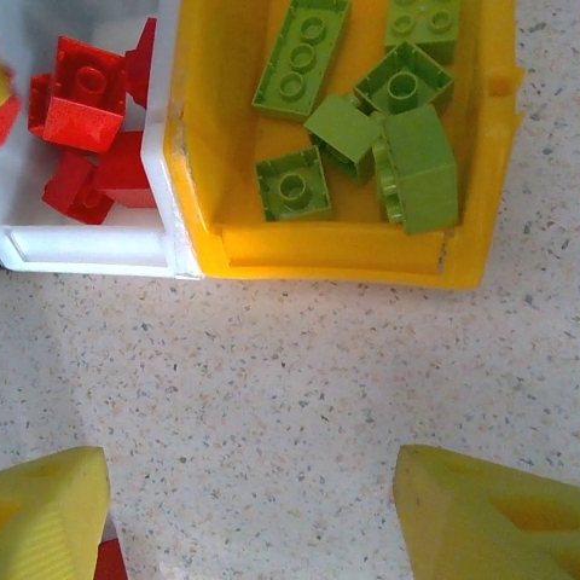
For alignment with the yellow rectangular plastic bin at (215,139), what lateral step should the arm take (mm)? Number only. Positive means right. -14
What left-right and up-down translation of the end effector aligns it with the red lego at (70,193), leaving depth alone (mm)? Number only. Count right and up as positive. [-95, +9]
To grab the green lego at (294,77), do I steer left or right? right
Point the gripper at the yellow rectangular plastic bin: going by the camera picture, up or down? up
